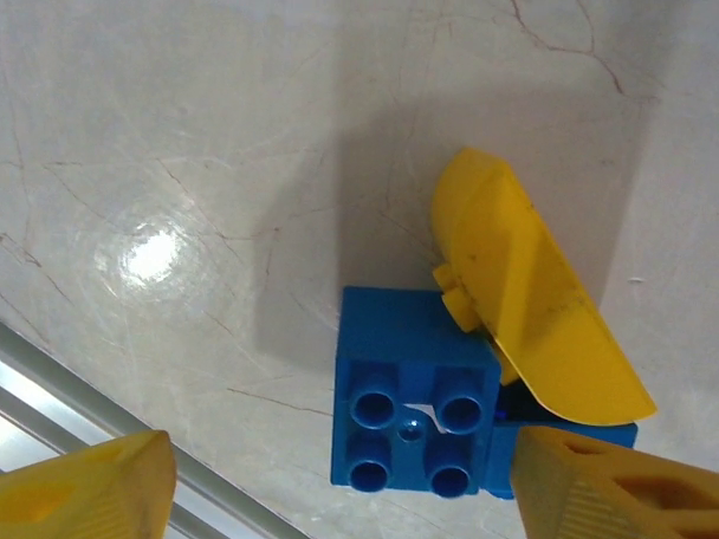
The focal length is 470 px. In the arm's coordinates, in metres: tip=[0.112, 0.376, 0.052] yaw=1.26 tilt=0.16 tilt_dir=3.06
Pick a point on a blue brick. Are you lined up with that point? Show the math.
Blue brick: pixel (412, 403)
Going straight down, the gripper lands at: (342, 443)
Offset right in the picture ≈ 0.013 m
Offset up in the picture ≈ 0.012 m
Picture right, in the arm's axes = (cos(yaw), sin(yaw)) = (cos(1.26), sin(1.26)) = (0.306, 0.952)
Picture up, in the arm's axes = (-sin(yaw), cos(yaw)) = (-0.952, 0.306)
Move = offset right * picture right + offset up * picture up = 0.013 * (0.306, 0.952) + 0.012 * (-0.952, 0.306) = (-0.007, 0.016) m
Target = tip + move = (0.112, 0.376) + (-0.007, 0.016) = (0.105, 0.392) m
Length of the move = sqrt((-0.007)^2 + 0.016^2) = 0.017 m
Lined up (within 0.02 m)? 0.017 < 0.02, so yes
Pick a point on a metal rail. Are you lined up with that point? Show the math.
Metal rail: pixel (81, 408)
Going straight down, the gripper lands at: (342, 443)
Offset right in the picture ≈ -0.081 m
Offset up in the picture ≈ -0.017 m, after correcting for the viewing angle (in raw pixels, the point is above the landing spot)
Picture right, in the arm's axes = (cos(yaw), sin(yaw)) = (cos(1.26), sin(1.26)) = (0.306, 0.952)
Picture up, in the arm's axes = (-sin(yaw), cos(yaw)) = (-0.952, 0.306)
Move = offset right * picture right + offset up * picture up = -0.081 * (0.306, 0.952) + (-0.017) * (-0.952, 0.306) = (-0.009, -0.082) m
Target = tip + move = (0.112, 0.376) + (-0.009, -0.082) = (0.103, 0.294) m
Length of the move = sqrt((-0.009)^2 + (-0.082)^2) = 0.082 m
Lined up (within 0.02 m)? 0.082 >= 0.02, so no
